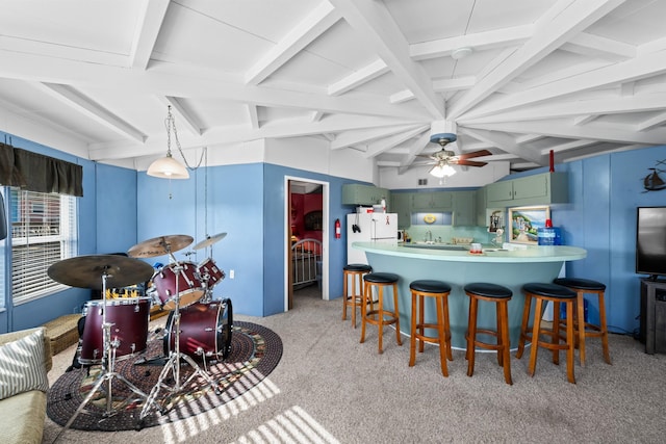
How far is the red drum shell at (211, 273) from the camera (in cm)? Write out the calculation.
Edges: (201, 263), (218, 283)
Real span ≈ 25.5 cm
Span in the image = √((218 − 201)² + (283 − 263)²) = 26 px
Focal length ≈ 270 px
Distance from the camera = focal length × real span ÷ span in the image = 270 × 25.5 ÷ 26 = 264.8 cm
